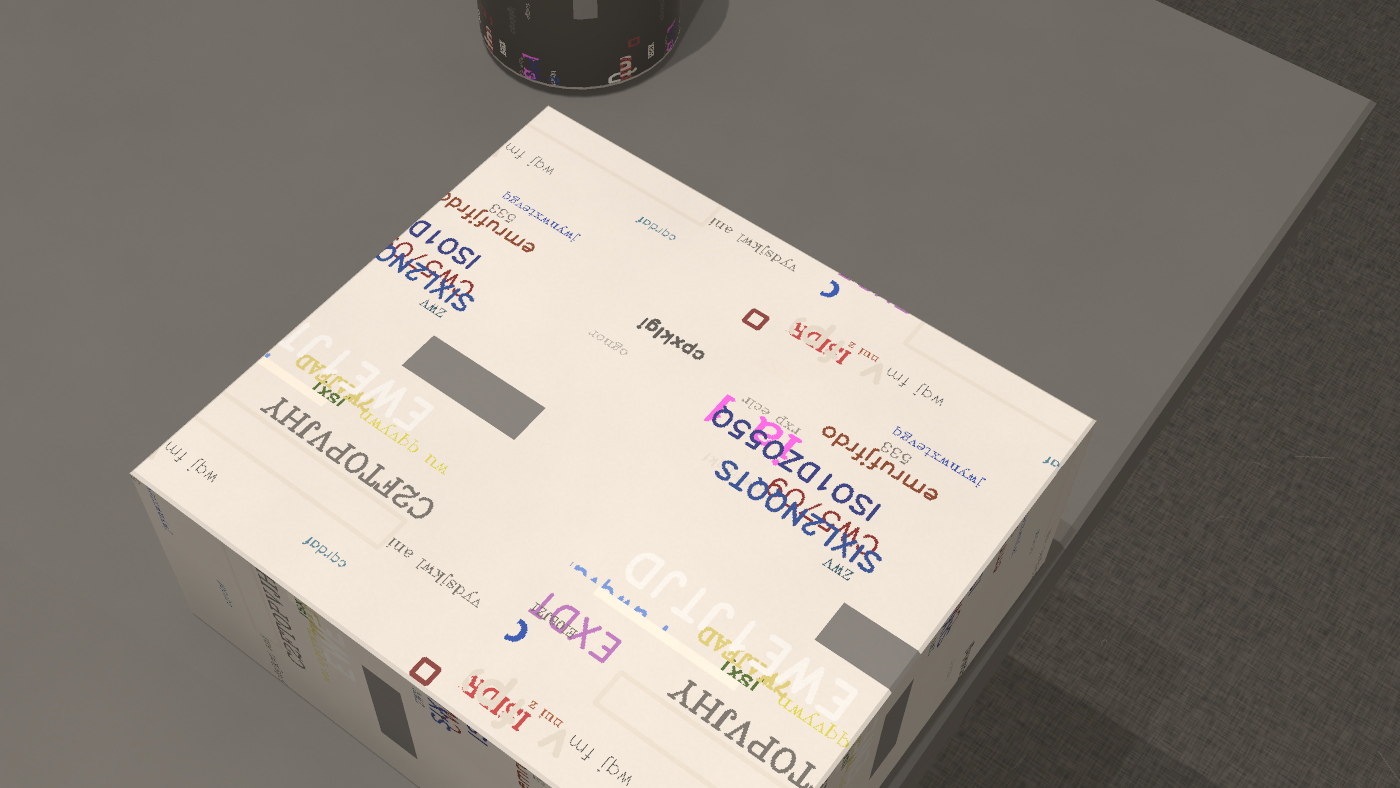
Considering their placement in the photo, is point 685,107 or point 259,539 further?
point 685,107

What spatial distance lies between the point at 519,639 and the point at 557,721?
2.1 centimetres

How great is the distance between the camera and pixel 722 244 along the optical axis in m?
0.429

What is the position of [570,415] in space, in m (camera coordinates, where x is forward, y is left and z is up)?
(0.398, 0.030, -0.005)

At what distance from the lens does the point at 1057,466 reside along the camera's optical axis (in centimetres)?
39.3

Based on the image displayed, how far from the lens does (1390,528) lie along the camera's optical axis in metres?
1.381

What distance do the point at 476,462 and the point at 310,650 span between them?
0.057 m

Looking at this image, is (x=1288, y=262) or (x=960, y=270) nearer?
(x=960, y=270)

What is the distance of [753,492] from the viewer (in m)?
0.387

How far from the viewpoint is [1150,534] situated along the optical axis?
137.2 centimetres

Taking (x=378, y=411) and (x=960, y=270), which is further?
(x=960, y=270)

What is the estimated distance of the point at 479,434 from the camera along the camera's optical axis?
394 mm

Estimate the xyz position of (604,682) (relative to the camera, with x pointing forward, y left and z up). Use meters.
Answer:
(0.359, 0.020, -0.060)

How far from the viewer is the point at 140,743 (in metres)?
0.419

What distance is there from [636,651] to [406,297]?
0.361 feet

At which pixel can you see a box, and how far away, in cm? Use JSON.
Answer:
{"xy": [613, 494], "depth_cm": 38.6}

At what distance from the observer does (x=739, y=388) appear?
1.324ft

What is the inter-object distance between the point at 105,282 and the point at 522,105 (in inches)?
5.44
